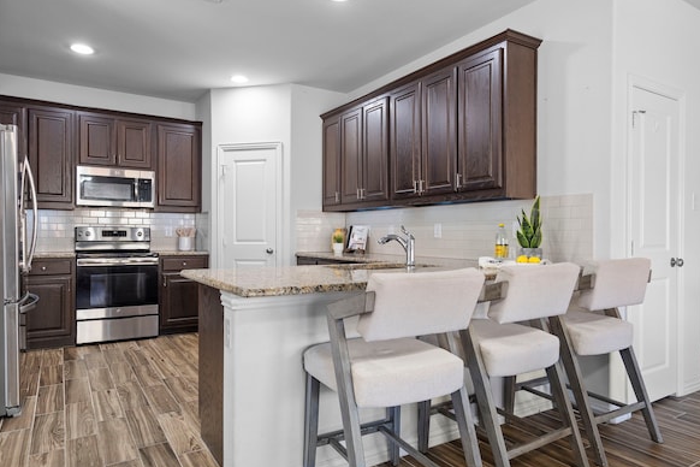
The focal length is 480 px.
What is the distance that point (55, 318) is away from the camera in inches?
174

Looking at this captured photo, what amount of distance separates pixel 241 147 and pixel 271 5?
1.95 meters

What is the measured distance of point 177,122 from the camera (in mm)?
5268

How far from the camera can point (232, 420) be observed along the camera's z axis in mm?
1893

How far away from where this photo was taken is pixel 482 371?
1.90 m

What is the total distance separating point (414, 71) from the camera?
3902mm

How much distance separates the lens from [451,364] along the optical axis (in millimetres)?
1715

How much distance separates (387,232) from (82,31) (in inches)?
118

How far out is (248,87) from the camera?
16.4 feet

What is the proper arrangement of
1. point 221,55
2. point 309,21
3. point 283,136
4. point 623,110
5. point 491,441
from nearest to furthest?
point 491,441, point 623,110, point 309,21, point 221,55, point 283,136

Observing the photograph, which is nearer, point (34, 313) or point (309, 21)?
point (309, 21)

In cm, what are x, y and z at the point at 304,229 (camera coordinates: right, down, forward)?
(-47, -4, 499)

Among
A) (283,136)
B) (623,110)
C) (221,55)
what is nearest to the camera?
(623,110)

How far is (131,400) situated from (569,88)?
3368 millimetres

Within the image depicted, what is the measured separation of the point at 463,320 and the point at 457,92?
205 cm

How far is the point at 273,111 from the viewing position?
4.93 m

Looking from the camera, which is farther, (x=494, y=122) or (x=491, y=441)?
(x=494, y=122)

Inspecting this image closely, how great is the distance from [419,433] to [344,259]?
2008 millimetres

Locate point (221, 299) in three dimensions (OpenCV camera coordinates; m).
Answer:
(-0.53, 0.27, 1.97)

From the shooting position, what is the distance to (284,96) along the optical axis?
4.91m

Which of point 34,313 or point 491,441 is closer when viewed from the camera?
point 491,441

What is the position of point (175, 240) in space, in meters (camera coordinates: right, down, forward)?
(-2.01, 0.08, 5.51)

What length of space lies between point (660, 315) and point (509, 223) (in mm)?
1090
